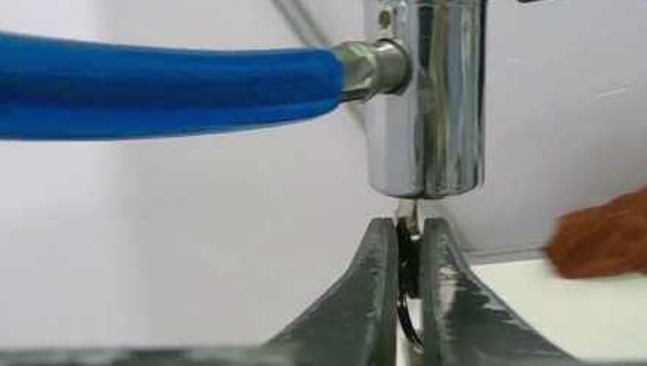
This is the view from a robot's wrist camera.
Looking at this photo, what's the depth of point 297,43? Give it in cm. Answer in JSON. -> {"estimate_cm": 91.9}
Point 492,106 is how far from the camera? Give it in cm. Answer in JSON. -> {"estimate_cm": 82.1}
Is point 404,171 less than 5.8 cm from the camera? Answer in JSON. -> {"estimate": false}
